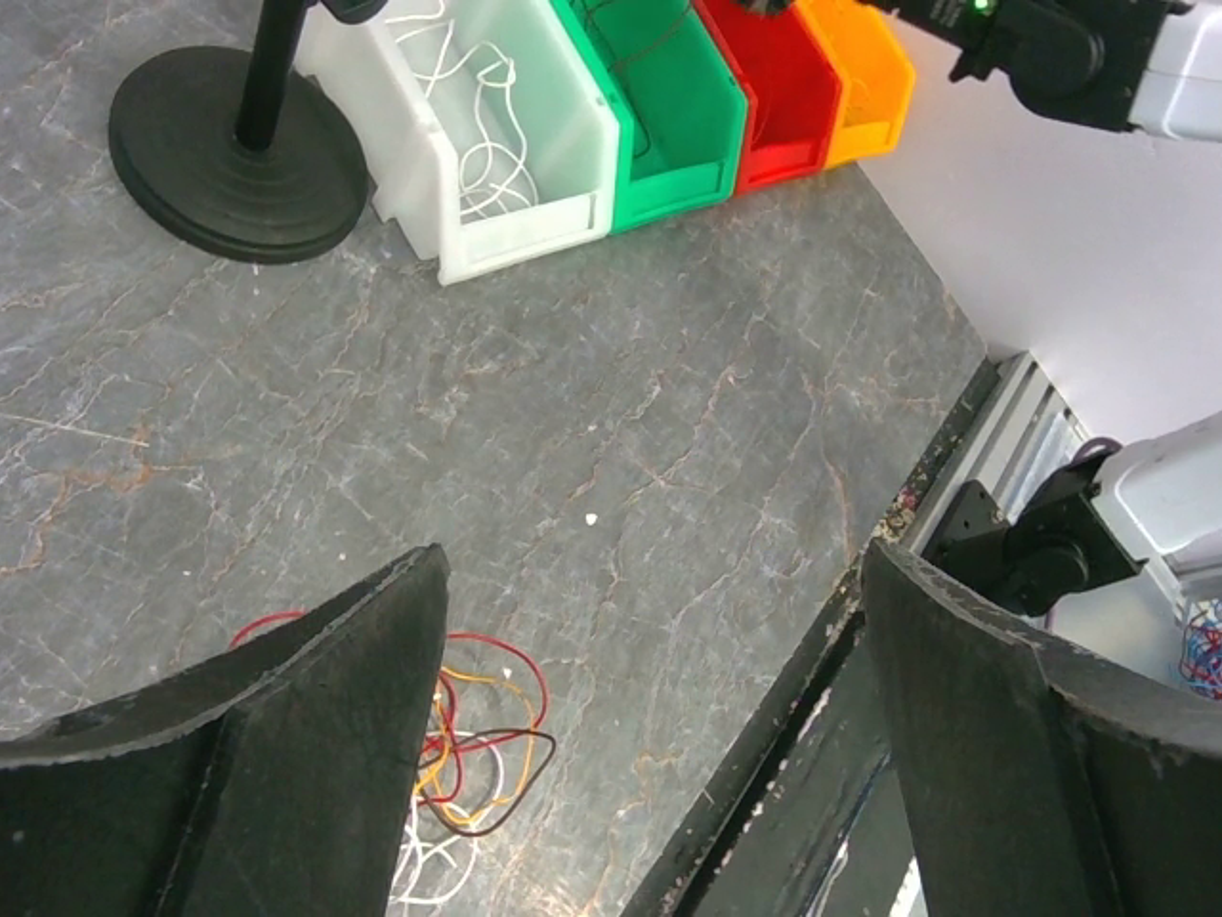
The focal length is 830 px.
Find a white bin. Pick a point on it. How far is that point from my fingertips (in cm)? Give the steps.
Where the fingertips would meet: pixel (653, 567), depth ≈ 14.9 cm
White bin: pixel (363, 58), depth ≈ 39.6 cm
Ahead = object depth − fingertip depth = 39.6 − 14.9 = 24.7 cm
Right of the fingertips ≈ -14.4 cm
Down from the fingertips ≈ -21.4 cm
Total distance = √(ahead² + right² + down²) = √(24.7² + (-14.4)² + (-21.4)²) = 35.7 cm
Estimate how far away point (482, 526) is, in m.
0.42
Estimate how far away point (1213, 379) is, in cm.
73.3
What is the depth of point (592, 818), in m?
0.41
